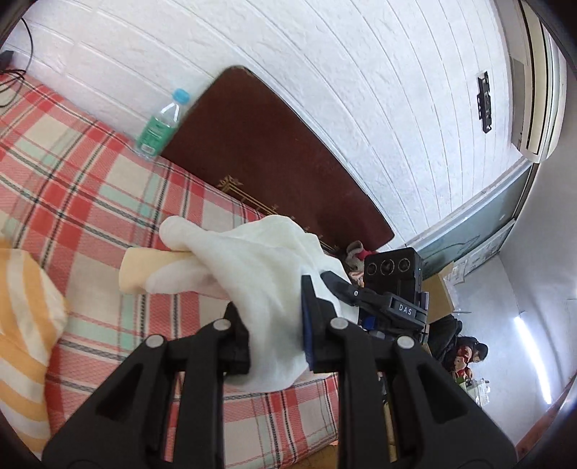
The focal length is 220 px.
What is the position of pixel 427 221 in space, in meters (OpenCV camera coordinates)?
(0.704, -0.030, 0.894)

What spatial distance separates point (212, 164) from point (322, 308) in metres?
0.448

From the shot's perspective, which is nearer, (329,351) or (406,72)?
(329,351)

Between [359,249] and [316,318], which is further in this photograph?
[359,249]

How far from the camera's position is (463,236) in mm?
1116

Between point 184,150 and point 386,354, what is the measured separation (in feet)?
1.580

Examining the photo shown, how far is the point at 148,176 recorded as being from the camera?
13.89 inches

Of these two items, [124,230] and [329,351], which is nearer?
[329,351]

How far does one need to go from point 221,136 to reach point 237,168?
90 mm

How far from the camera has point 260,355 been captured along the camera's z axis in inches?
3.09

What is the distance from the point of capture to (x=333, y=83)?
0.365 m

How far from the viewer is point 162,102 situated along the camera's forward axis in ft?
1.132

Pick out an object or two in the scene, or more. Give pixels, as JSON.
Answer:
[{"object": "tube lamp", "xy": [533, 357]}, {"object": "white cloth", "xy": [260, 274]}]

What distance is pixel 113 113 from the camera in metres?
0.322

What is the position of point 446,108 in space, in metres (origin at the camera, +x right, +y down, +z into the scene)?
(0.458, -0.330, 0.418)

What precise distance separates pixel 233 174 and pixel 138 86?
301mm

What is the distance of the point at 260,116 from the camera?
0.402m

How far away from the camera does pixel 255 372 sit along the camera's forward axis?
0.076 meters
